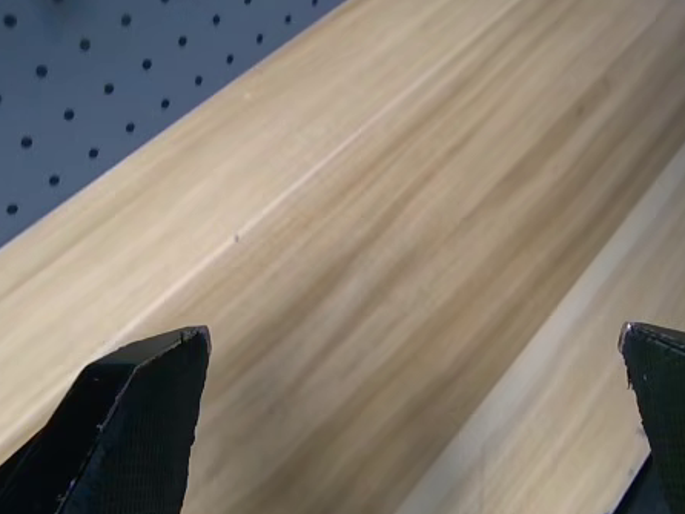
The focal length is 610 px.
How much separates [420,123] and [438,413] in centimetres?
16.3

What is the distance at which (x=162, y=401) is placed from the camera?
0.270 ft

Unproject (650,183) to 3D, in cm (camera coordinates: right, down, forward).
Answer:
(13.5, -3.3, 26.4)

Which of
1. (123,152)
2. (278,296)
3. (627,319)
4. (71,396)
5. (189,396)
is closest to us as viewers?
(71,396)

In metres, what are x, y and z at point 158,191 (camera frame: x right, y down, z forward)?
(-0.094, -0.033, 0.314)

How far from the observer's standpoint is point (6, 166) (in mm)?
293

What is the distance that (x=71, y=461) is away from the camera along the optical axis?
63mm

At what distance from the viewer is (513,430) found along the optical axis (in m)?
0.202

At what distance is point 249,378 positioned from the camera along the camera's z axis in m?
0.232

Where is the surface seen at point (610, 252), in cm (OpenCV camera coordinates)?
(10.9, -0.2, 24.3)

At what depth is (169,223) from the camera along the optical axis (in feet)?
0.974

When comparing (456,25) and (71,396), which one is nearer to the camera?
(71,396)

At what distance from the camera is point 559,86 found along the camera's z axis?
0.318 m

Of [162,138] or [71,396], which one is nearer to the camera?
[71,396]

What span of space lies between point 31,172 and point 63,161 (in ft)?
0.054

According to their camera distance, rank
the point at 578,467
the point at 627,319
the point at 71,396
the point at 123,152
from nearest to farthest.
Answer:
the point at 71,396 < the point at 578,467 < the point at 627,319 < the point at 123,152

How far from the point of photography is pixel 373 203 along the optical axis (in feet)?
0.928

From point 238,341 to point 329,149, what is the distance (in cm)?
11.8

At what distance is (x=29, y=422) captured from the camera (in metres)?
0.234

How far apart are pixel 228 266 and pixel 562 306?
142 mm

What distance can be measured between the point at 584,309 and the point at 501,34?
19.8 cm

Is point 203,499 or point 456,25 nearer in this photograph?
point 203,499

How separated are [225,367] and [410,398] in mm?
74
